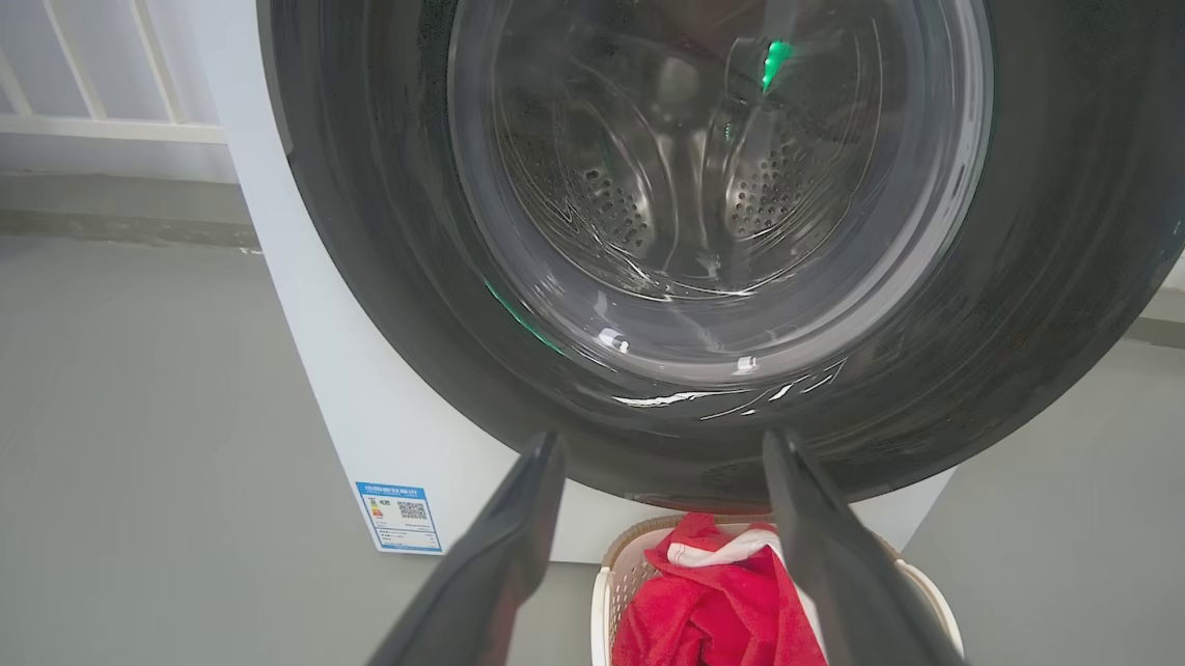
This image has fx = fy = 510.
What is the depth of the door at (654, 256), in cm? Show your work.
Physical span ≈ 46.1 cm
Edges: (331, 256), (1179, 256)
Apparent span = 1179 - 331 = 848 px
Depth = focal length × physical span / apparent span = 510 × 46.1 / 848 = 27.7 cm
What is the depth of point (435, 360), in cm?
35.6
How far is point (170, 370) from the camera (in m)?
0.76
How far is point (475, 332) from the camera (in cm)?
34.8
